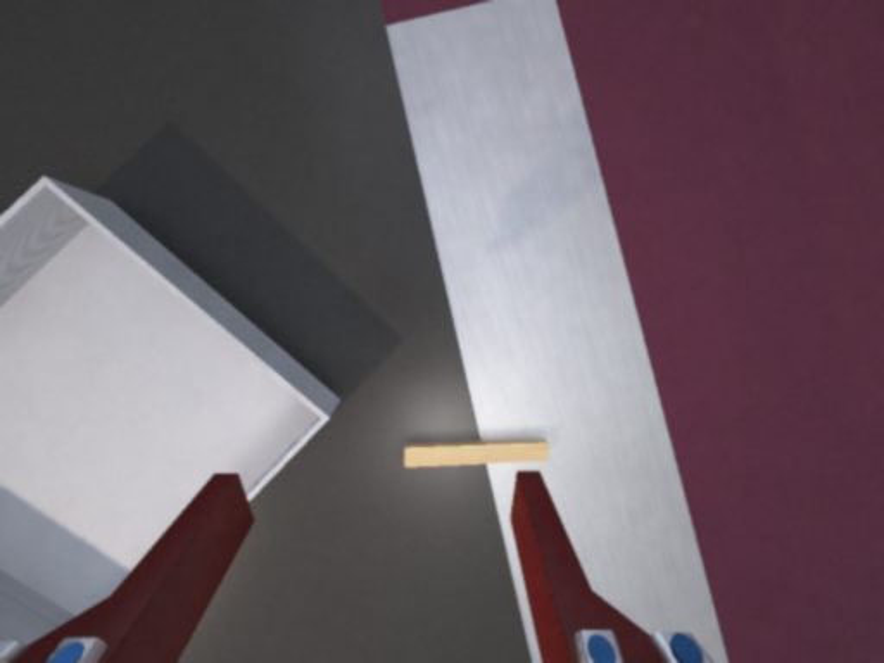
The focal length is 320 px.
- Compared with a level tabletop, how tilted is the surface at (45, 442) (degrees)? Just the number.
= 0
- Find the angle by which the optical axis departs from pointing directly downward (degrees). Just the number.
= 9
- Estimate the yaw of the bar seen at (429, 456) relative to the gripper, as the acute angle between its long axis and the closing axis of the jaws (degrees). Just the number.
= 2
